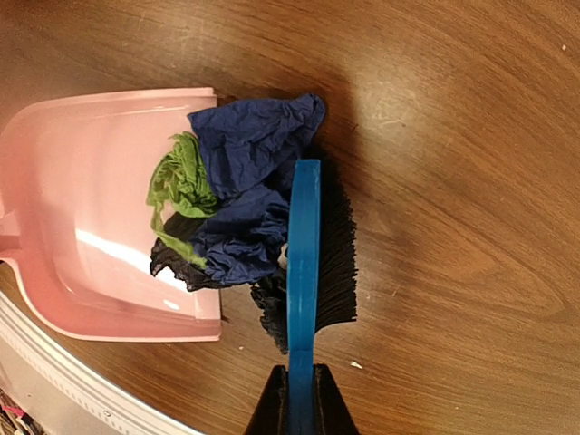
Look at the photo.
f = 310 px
In this photo, of pixel 381,420 and pixel 140,60, the more distant one is pixel 381,420.
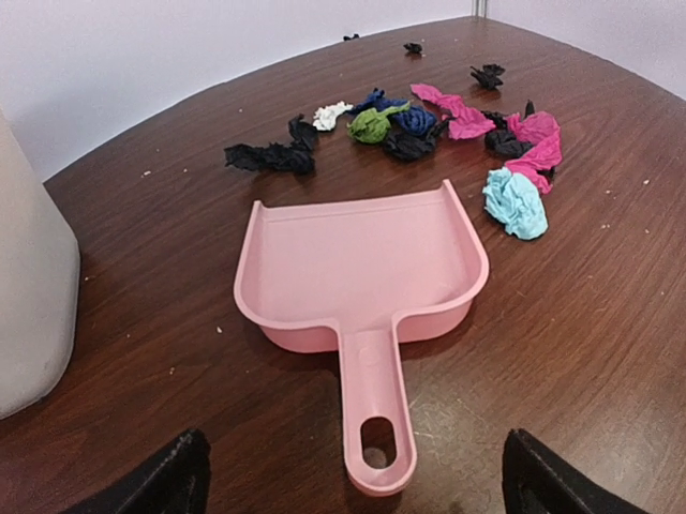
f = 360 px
In this photo, of pixel 88,226 and pixel 369,334, the more distant one is pixel 88,226.
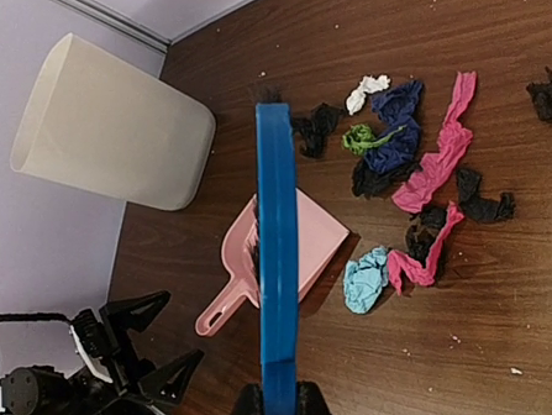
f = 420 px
In this photo, of pixel 409,8 and pixel 59,20, the more distant one is pixel 59,20.
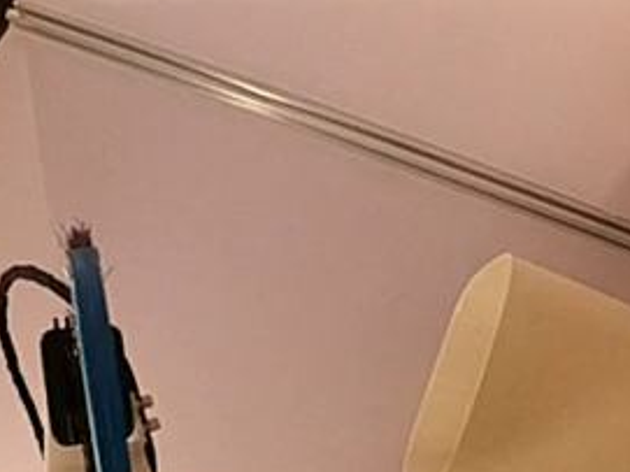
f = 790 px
In this photo, of pixel 542,324 and pixel 580,94, the more distant one is pixel 580,94.
